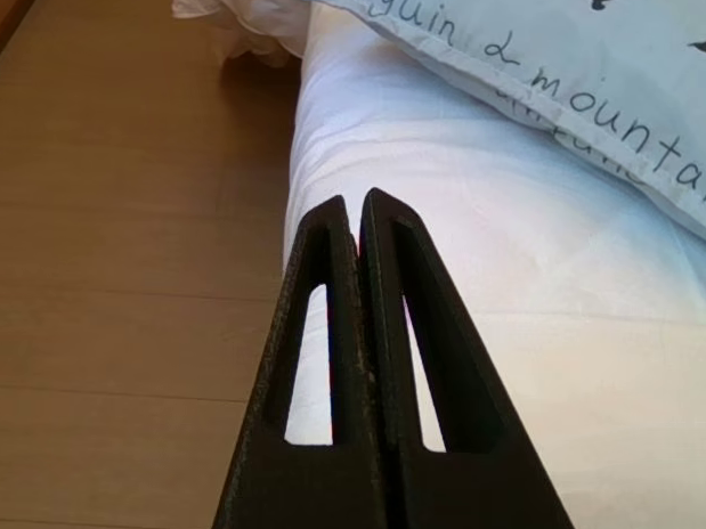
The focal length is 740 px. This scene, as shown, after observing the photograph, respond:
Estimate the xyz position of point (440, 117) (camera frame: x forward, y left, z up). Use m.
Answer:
(0.603, -0.070, 0.119)

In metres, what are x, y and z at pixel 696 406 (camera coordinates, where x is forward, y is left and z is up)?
(0.425, -0.189, -0.078)

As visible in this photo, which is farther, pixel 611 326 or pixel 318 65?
pixel 318 65

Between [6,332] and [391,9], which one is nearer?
[391,9]

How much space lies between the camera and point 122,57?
5.587 feet

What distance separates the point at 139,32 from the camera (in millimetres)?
1787

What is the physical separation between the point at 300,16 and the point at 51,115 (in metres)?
0.660

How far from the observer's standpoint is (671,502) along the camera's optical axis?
1.293 feet

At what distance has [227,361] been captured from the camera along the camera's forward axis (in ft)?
3.670

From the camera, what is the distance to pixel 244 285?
1.231 meters

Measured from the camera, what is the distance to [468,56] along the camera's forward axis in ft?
1.811

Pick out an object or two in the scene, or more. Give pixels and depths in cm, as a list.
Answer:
- pillow [699, 39]: 47.9 cm

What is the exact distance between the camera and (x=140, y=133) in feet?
4.903

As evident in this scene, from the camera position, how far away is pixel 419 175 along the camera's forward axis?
1.818ft

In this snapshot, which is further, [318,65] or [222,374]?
[222,374]

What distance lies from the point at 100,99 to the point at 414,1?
1.188m

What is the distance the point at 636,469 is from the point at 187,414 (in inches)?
29.82

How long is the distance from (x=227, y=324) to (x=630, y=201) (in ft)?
2.473
